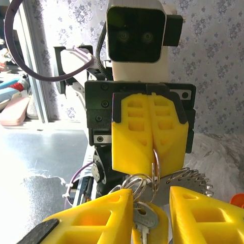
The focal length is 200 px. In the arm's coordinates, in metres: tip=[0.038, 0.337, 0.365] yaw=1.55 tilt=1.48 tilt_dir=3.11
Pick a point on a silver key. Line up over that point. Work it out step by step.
Silver key: at (145, 218)
Going straight down, the gripper lands at: (148, 219)
Offset right in the image ≈ -0.002 m
Offset up in the image ≈ 0.002 m
Image right, in the arm's axes = (cos(yaw), sin(yaw)) = (cos(1.55), sin(1.55)) = (0.021, 1.000)
Image up, in the arm's axes = (-sin(yaw), cos(yaw)) = (-1.000, 0.021)
Move = offset right × image right + offset up × image up = -0.002 × (0.021, 1.000) + 0.002 × (-1.000, 0.021) = (-0.002, -0.002) m
New position = tip + move = (0.038, 0.337) + (-0.002, -0.002) = (0.036, 0.335) m
Distance to move = √((-0.002)² + (-0.002)²) = 0.003 m
Lined up before moving (within 0.02 m)? 0.003 < 0.02, so yes
